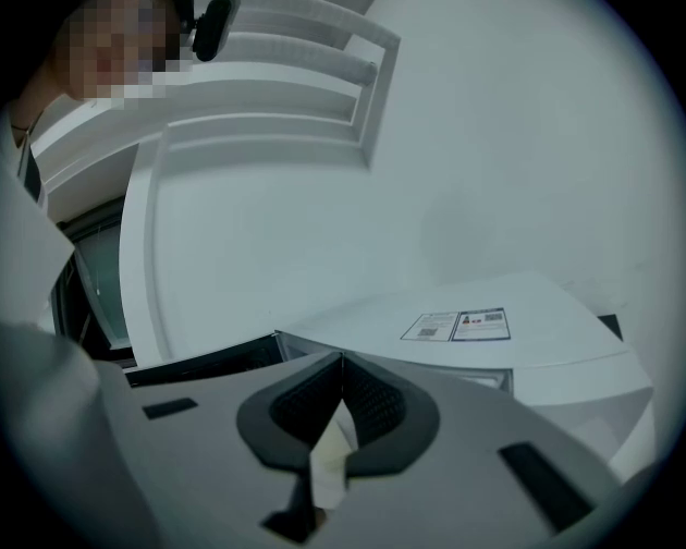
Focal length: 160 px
The picture puts the surface at (x=493, y=248) at a depth of 335 mm.
The picture puts the surface at (x=457, y=162) at a depth of 354 mm.
The picture puts the surface at (x=334, y=148) at a depth of 624 mm.
The picture puts the surface at (x=267, y=290) at a depth of 451 mm.
The picture puts the surface at (x=360, y=155) at a depth of 679 mm.
The picture puts the surface at (x=389, y=183) at a depth of 593 mm.
Relative to the camera, the surface at (x=203, y=302) sits at a depth of 370 mm.
A string stretched from the surface at (x=457, y=162) to the surface at (x=334, y=148) would measure 513 mm.
